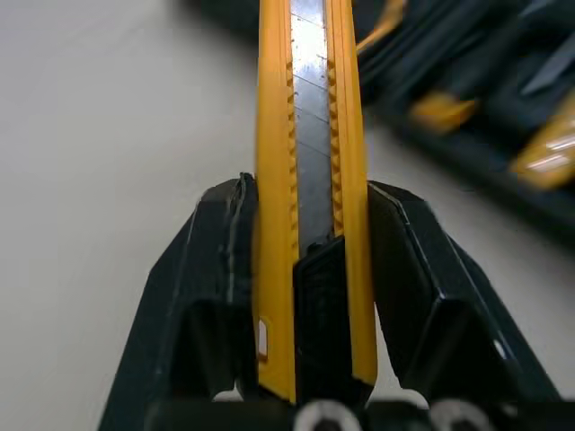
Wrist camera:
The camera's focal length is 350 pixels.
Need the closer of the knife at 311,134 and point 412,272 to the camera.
point 412,272
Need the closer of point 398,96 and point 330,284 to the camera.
point 330,284
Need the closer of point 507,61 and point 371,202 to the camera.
point 371,202
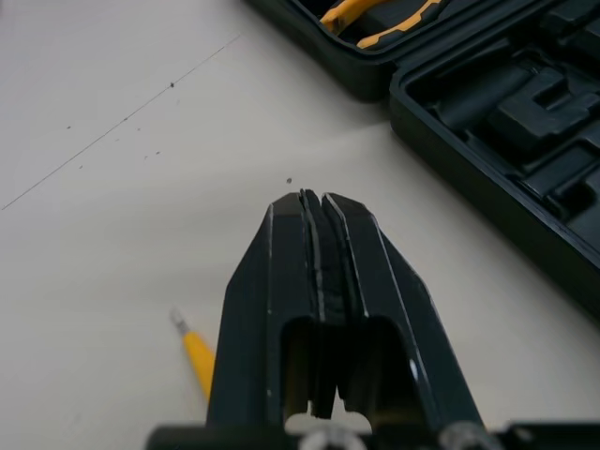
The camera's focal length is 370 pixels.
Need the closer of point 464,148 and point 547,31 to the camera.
point 464,148
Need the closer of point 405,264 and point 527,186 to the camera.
point 405,264
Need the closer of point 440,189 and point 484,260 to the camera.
point 484,260
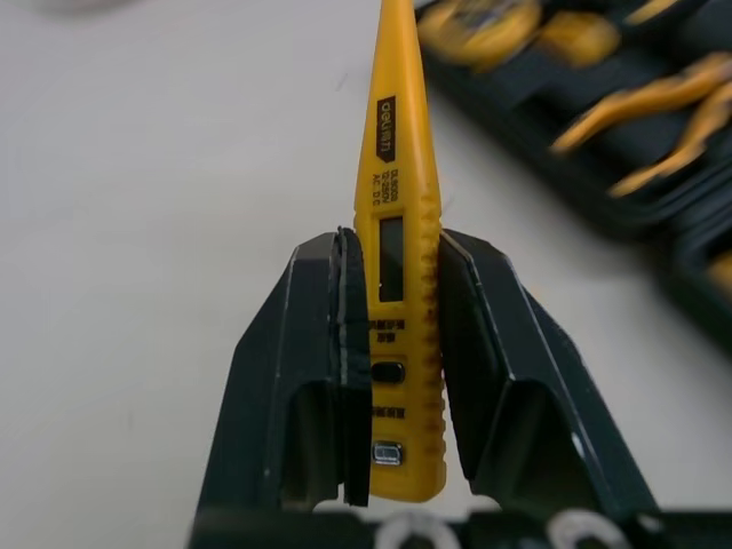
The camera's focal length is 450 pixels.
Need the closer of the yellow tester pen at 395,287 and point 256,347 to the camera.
point 256,347
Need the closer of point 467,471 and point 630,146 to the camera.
point 467,471
